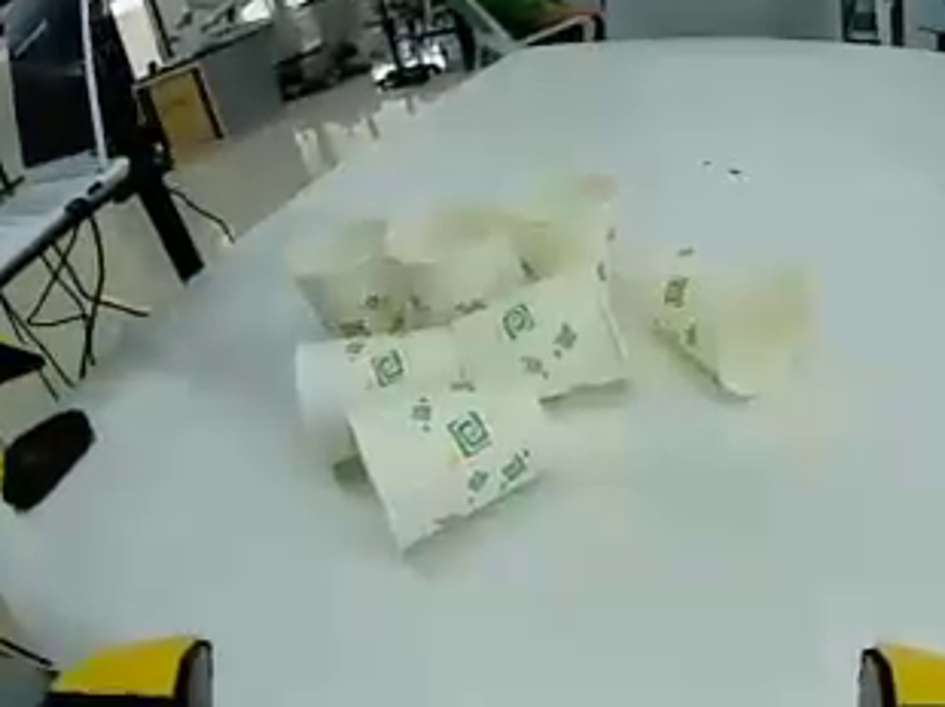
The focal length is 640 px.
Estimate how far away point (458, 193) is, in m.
0.640
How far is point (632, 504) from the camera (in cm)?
29.7
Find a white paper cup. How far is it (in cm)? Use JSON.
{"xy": [550, 336], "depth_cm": 32.5}
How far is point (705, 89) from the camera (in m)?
0.787
